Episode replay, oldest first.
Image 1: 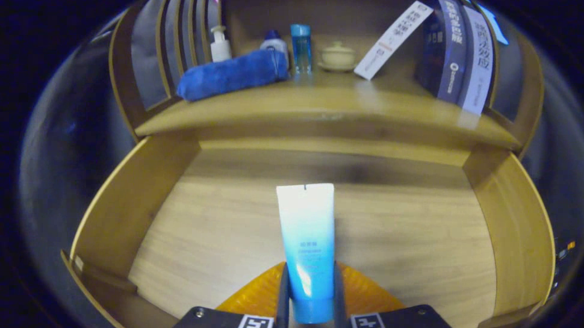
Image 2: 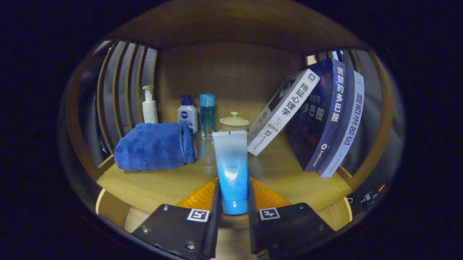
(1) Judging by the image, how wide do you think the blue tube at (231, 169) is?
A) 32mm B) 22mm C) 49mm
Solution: A
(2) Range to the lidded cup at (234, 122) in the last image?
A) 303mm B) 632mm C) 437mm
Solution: A
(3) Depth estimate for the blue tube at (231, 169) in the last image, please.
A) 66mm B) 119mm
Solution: B
